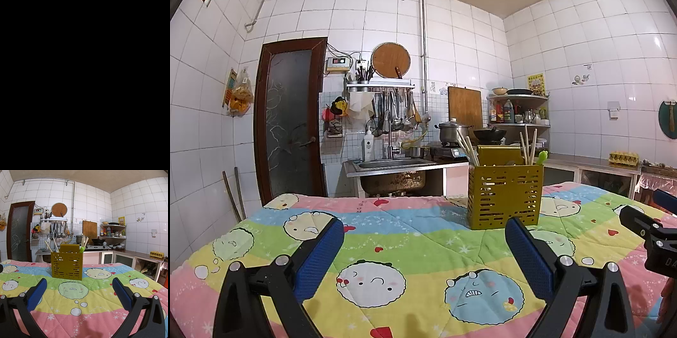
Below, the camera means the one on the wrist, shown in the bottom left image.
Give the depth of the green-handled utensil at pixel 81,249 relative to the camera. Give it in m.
That's 0.345 metres.

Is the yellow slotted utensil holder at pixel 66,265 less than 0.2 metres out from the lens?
no

